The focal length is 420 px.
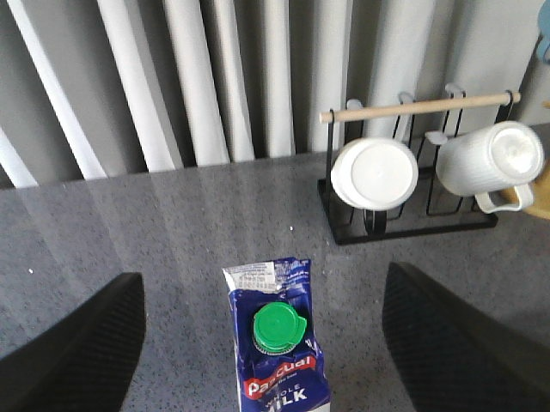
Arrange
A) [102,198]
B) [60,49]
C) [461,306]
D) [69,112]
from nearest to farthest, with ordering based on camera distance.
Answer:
1. [461,306]
2. [60,49]
3. [69,112]
4. [102,198]

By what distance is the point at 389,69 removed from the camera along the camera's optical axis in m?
0.659

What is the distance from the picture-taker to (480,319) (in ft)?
0.264

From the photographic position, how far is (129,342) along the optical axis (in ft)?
0.320

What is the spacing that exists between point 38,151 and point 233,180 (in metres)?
0.319

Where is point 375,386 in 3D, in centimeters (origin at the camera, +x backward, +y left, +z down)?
(-45.0, -10.5, 21.2)

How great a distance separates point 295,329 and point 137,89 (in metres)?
0.478

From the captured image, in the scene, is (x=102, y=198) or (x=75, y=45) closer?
(x=75, y=45)

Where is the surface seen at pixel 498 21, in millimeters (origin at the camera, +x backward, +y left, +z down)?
(-633, -331, -246)

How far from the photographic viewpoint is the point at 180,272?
0.570 meters

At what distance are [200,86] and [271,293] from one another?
42.3 centimetres

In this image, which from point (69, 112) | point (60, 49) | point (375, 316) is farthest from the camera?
point (69, 112)

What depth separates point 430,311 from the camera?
88mm

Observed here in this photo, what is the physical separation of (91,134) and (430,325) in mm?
673

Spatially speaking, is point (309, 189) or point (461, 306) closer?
point (461, 306)

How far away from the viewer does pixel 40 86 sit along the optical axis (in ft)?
2.148

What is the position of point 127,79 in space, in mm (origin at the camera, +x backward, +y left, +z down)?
(-624, 218, -159)

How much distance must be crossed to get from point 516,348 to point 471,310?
0.044ft

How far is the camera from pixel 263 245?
59.8 cm

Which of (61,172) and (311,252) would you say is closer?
(311,252)

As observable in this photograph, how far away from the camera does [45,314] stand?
0.533 m

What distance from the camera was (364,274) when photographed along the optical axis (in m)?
0.555

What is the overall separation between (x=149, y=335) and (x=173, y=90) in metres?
0.373
